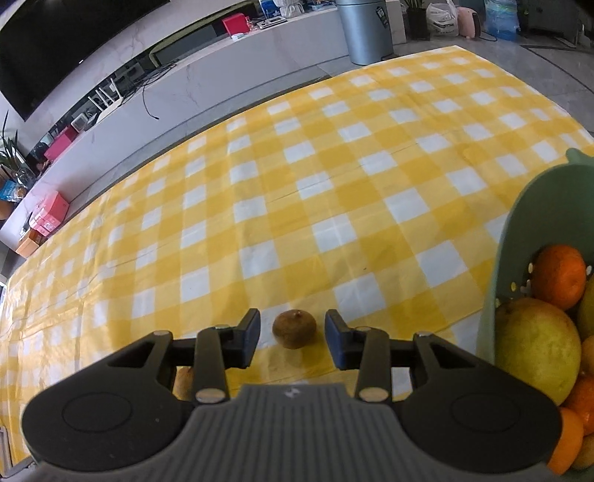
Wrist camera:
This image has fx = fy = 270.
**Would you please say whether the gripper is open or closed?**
It is open.

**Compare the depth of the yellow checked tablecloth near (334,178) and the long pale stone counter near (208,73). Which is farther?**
the long pale stone counter

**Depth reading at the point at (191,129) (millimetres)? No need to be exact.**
1285 mm

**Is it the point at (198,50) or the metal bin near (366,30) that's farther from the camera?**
the point at (198,50)

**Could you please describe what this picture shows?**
A black two-fingered gripper is over a table with a yellow and white checked cloth, with a small round brown object between its fingers and a green colander of fruit to the right.

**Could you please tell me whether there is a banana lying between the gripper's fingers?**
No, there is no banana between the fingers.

